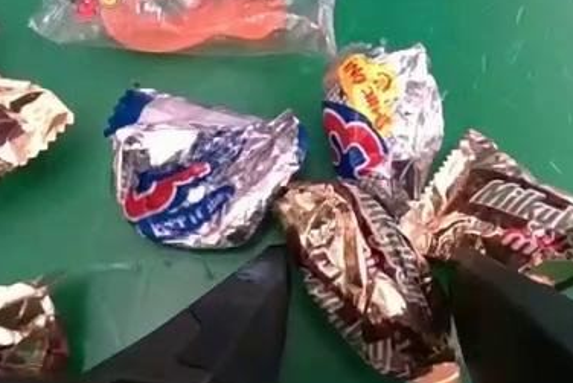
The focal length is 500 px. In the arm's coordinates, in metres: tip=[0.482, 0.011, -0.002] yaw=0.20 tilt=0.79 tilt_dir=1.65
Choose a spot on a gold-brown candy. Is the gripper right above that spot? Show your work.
Gold-brown candy: pixel (363, 272)
Where the gripper would land: (381, 276)
Error right in the image: about -0.007 m
Error up in the image: about -0.004 m
Image right, in the arm's axes = (cos(yaw), sin(yaw)) = (cos(0.20), sin(0.20)) = (0.980, 0.199)
Image up, in the arm's axes = (-sin(yaw), cos(yaw)) = (-0.199, 0.980)
Move = error right * image right + error up * image up = -0.007 * (0.980, 0.199) + (-0.004) * (-0.199, 0.980) = (-0.006, -0.005) m
Goal = tip + move = (0.482, 0.011) + (-0.006, -0.005) = (0.476, 0.006) m
Distance to move = sqrt((-0.006)^2 + (-0.005)^2) = 0.008 m
Lined up (within 0.02 m)? 0.008 < 0.02, so yes
